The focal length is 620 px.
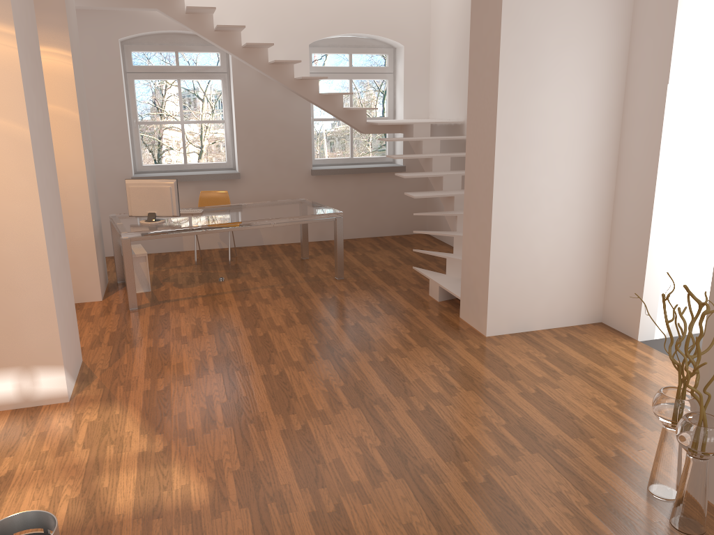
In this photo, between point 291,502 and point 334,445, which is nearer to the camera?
point 291,502

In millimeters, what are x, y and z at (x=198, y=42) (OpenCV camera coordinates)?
(-2021, -2874, 7877)

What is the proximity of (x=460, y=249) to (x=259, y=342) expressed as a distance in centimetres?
235

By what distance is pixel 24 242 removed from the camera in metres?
3.75

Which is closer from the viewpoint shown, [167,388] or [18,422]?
[18,422]

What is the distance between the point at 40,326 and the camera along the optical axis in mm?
3902

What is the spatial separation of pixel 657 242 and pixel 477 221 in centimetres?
139

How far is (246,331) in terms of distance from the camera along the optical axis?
5.27 meters

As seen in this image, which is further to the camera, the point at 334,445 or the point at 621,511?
the point at 334,445

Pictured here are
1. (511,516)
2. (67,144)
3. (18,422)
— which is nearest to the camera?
(511,516)

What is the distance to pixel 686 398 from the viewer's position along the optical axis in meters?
3.00

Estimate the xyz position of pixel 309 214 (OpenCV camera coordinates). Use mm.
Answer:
(-501, -559, 6480)

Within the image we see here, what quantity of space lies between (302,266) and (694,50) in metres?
4.48

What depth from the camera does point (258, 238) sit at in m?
8.38

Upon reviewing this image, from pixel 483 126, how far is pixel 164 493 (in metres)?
3.46

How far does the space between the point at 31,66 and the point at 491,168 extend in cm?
324

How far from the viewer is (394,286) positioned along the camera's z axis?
21.3ft

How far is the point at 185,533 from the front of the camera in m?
2.82

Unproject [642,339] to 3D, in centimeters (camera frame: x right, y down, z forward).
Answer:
(231, 58, 501)

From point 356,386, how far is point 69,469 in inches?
71.5

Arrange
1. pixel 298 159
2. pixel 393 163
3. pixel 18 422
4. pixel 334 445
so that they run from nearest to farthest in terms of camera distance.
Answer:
pixel 334 445
pixel 18 422
pixel 298 159
pixel 393 163

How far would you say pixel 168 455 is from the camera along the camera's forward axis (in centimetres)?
344

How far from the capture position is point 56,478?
324cm
